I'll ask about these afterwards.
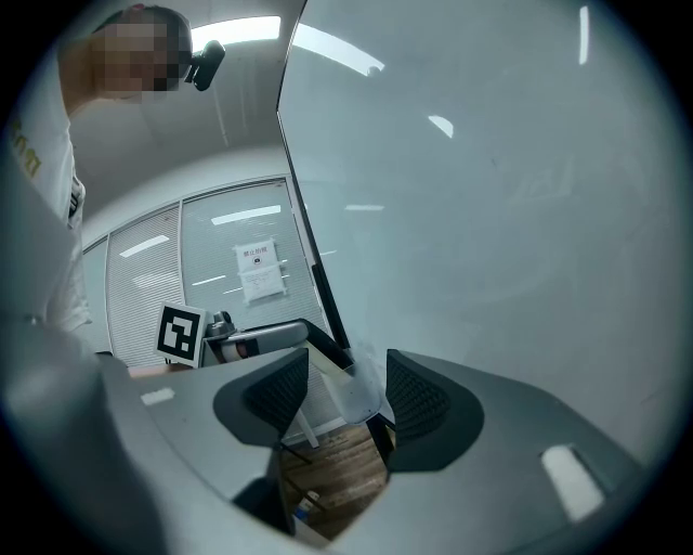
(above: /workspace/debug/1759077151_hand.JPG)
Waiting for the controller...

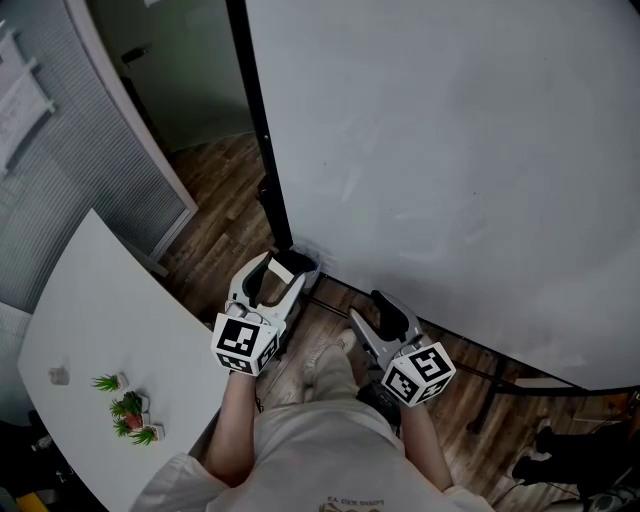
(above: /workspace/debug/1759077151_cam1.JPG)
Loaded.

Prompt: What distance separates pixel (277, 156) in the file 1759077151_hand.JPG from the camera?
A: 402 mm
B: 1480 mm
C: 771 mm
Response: B

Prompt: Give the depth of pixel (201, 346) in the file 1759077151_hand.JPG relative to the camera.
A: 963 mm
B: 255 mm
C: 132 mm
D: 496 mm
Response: C

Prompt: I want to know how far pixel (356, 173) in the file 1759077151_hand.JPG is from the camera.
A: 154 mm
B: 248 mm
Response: A

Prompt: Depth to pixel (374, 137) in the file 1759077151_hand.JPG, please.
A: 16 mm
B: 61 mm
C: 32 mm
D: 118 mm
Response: D

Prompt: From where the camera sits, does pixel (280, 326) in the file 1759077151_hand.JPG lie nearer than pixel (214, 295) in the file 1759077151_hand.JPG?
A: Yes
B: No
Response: A

